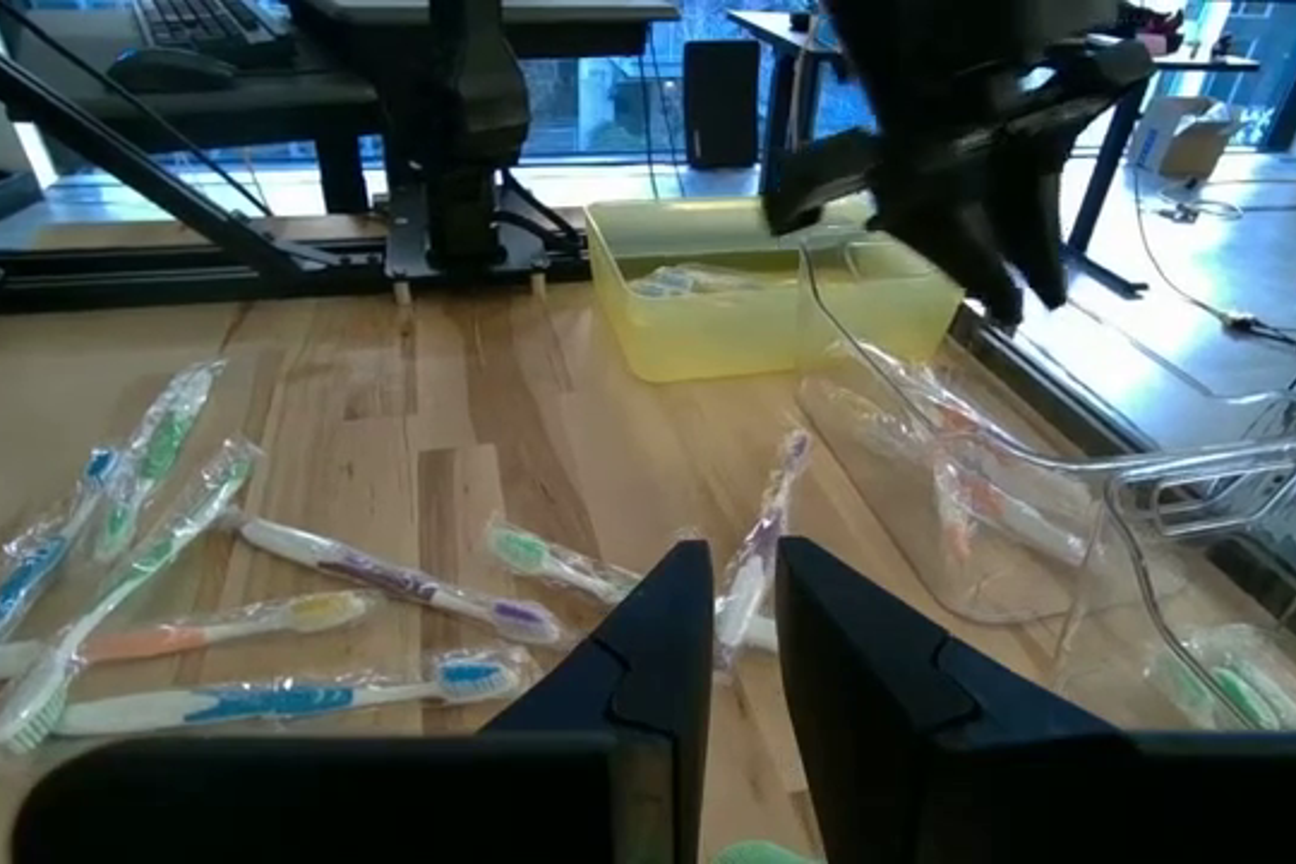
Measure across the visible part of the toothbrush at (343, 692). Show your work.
Physical size: about 17.1 cm
Edges: (62, 718), (518, 676)
Size in the image = sqrt((518 - 62)^2 + (718 - 676)^2) = 458 px
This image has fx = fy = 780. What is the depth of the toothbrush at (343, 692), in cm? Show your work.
Depth = focal length * physical size / size in the image = 780 * 17.1 / 458 = 29.1 cm
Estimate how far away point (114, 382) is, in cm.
48.6
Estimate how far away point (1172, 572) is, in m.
0.40
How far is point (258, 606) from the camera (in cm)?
34.6
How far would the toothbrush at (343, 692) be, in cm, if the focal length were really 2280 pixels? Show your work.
Depth = focal length * physical size / size in the image = 2280 * 17.1 / 458 = 85.1 cm
